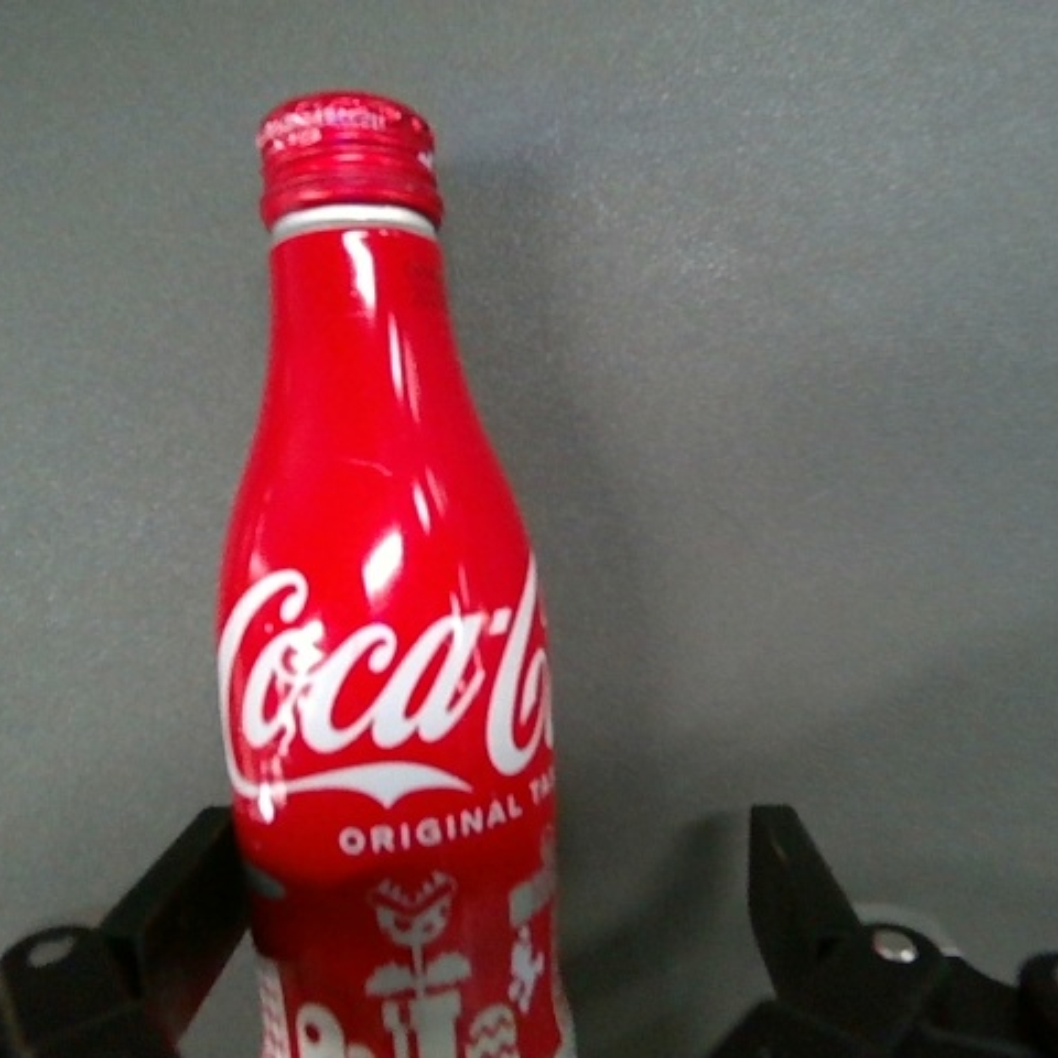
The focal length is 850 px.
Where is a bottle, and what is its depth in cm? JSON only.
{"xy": [384, 655], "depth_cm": 11.3}
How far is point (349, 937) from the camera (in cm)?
11.5
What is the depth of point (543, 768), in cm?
12.8
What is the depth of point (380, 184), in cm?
12.5
